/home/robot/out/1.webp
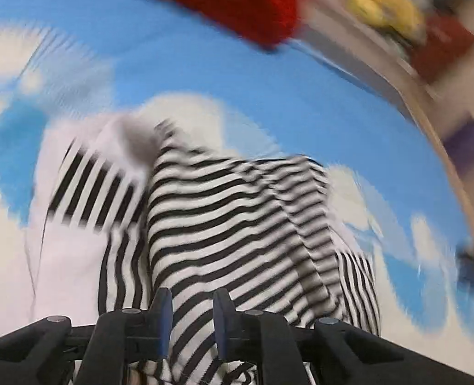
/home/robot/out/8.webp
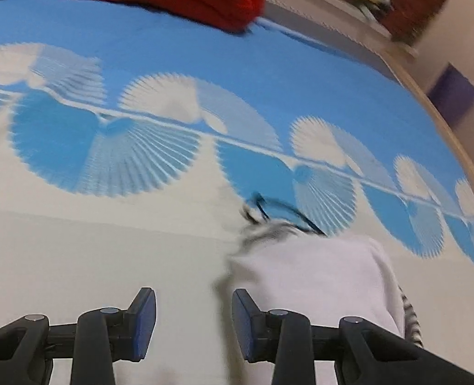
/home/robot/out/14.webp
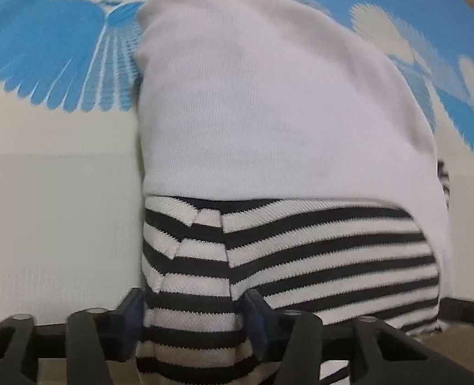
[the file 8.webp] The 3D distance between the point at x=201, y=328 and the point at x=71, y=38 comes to 56 cm.
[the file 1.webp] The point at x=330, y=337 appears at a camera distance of 8 cm.
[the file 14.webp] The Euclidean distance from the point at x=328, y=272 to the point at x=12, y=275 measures 19 cm.
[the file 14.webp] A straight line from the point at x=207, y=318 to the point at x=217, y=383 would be 3 cm long.
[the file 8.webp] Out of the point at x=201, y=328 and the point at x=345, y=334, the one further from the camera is the point at x=201, y=328.
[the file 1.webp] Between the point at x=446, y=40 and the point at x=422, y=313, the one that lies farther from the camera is the point at x=446, y=40.
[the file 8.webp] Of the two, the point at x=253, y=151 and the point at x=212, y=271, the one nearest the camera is the point at x=212, y=271.
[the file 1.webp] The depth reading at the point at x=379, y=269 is 51 cm.
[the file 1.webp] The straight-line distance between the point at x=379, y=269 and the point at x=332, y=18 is 102 cm.
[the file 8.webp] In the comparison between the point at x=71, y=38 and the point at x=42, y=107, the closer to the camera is the point at x=42, y=107.
